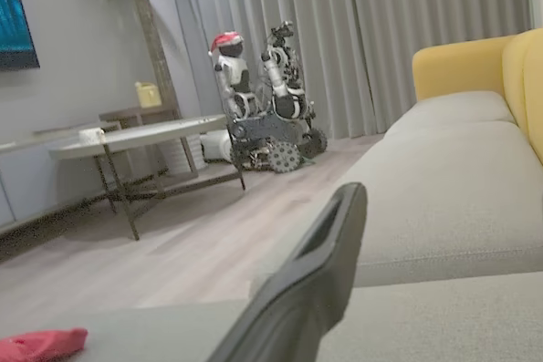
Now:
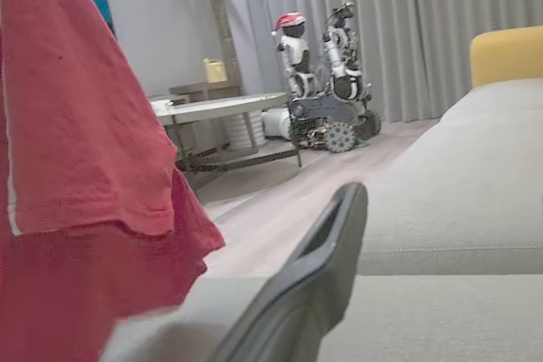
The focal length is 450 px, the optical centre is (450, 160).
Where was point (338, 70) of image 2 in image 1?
[279, 89]
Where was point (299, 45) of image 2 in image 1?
[238, 64]
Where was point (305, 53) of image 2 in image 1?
[244, 73]
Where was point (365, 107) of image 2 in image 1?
[309, 125]
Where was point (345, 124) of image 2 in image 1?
[289, 143]
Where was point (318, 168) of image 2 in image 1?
[263, 189]
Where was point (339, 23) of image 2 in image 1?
[279, 42]
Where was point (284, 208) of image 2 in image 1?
[229, 233]
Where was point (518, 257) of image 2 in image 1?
[455, 263]
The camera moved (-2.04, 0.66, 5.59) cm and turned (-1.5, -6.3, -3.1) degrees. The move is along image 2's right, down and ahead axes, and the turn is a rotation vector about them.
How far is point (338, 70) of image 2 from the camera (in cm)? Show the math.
Same point in image 1: (279, 89)
Lens distortion: small
Corrected for the turn = (279, 89) rotated by (1.5, 6.3, 3.1) degrees = (337, 72)
Disparity in y = 72 - 70 = 2 px, too small to triangulate
Depth ≈ 300.7 cm
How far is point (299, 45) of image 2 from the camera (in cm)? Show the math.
Same point in image 1: (238, 64)
Lens distortion: small
Corrected for the turn = (238, 64) rotated by (1.5, 6.3, 3.1) degrees = (300, 46)
Disparity in x = 300 - 299 = 1 px, too small to triangulate
Depth ≈ 369.6 cm
